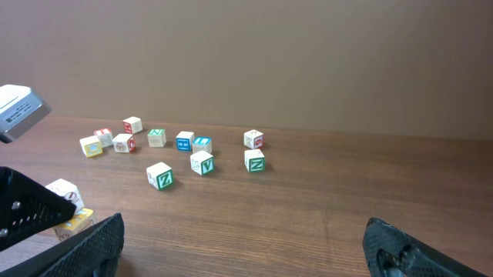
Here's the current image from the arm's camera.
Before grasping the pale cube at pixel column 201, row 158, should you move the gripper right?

no

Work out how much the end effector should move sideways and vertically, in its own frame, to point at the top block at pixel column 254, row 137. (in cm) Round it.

right: 2 centimeters; down: 14 centimeters

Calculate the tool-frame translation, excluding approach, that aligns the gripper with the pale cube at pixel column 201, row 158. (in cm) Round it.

left: 8 centimeters; down: 15 centimeters

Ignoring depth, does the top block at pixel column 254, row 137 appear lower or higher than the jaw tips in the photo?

higher

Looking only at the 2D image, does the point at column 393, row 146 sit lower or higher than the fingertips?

higher

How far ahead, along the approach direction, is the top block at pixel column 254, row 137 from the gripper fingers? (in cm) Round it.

about 41 centimeters

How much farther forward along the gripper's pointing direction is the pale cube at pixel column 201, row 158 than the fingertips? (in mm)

about 315 millimeters

